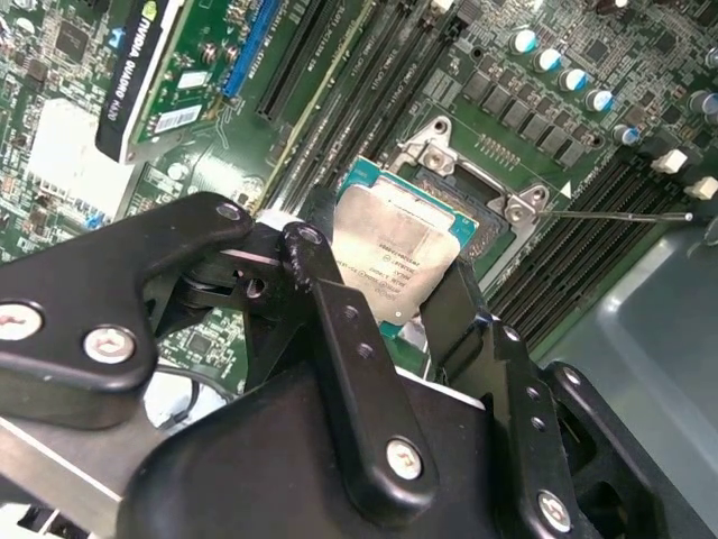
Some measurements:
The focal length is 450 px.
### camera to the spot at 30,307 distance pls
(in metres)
about 0.060 m

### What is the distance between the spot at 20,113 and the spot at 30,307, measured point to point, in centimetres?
about 20.0 cm

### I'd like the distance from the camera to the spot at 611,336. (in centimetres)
about 21.4 cm

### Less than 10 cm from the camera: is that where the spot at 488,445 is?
yes

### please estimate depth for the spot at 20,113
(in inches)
about 8.1 in

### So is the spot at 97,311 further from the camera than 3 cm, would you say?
yes

